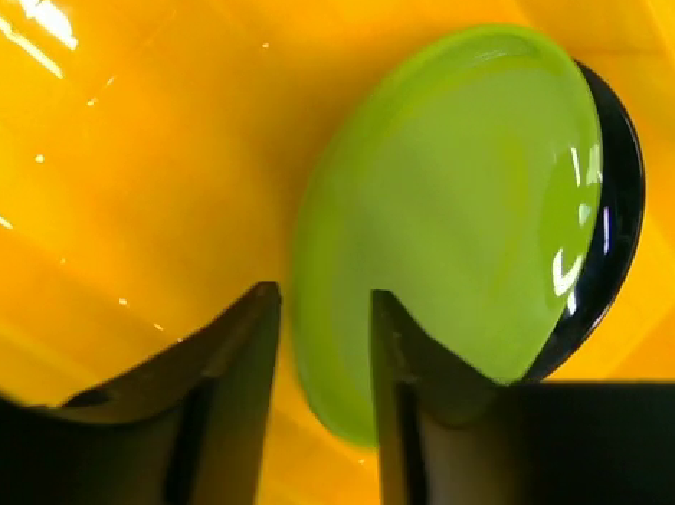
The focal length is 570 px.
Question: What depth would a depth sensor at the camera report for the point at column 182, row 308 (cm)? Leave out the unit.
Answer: 21.4

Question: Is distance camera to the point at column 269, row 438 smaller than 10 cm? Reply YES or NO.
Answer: NO

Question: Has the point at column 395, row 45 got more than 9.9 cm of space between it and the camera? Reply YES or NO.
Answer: YES

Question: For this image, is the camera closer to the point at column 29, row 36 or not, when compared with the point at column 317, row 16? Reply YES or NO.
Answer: YES

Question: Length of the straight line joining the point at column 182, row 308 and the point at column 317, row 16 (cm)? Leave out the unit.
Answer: 11.7

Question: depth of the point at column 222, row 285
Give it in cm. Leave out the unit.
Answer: 21.6

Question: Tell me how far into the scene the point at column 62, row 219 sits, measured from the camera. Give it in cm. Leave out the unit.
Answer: 18.9

